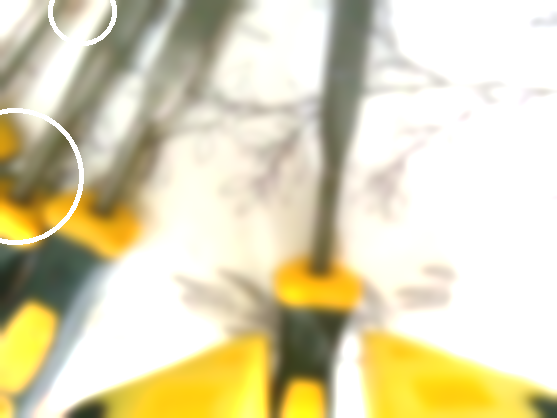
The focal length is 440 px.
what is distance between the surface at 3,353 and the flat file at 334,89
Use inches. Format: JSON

{"value_in": 3}

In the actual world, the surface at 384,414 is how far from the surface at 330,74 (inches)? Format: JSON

{"value_in": 2}

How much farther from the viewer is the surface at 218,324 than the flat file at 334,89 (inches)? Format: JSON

{"value_in": 1}

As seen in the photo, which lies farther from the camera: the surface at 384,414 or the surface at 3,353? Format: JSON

{"value": "surface at 3,353"}

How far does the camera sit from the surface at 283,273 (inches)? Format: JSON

{"value_in": 4}

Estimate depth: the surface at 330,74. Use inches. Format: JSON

{"value_in": 3}

